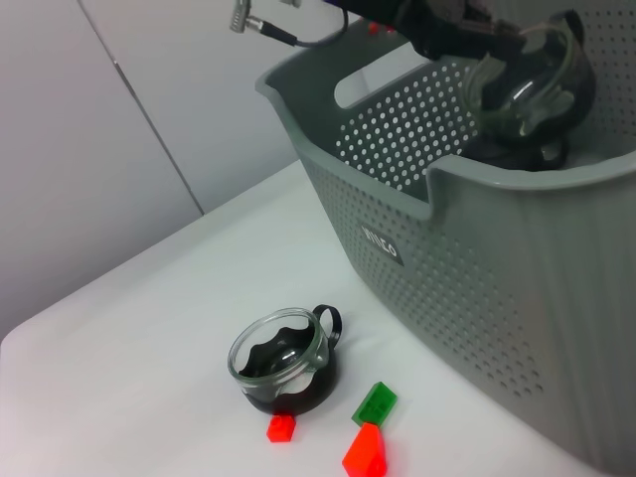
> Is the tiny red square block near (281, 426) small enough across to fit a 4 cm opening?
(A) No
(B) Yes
B
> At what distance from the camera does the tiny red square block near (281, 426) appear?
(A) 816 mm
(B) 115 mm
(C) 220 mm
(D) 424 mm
D
